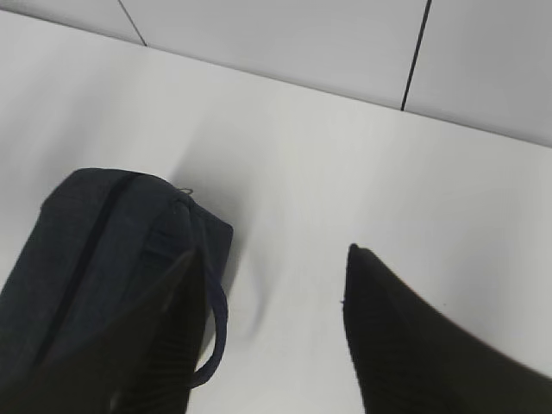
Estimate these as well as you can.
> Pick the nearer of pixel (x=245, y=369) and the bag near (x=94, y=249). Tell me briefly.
Going with the bag near (x=94, y=249).
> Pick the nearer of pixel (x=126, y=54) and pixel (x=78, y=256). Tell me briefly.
Going with pixel (x=78, y=256).
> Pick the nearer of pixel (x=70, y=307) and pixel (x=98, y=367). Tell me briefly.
Going with pixel (x=98, y=367).
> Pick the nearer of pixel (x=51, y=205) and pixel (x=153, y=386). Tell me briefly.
Going with pixel (x=153, y=386).
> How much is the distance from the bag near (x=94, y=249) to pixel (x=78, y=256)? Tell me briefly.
Looks like 0.5 inches.
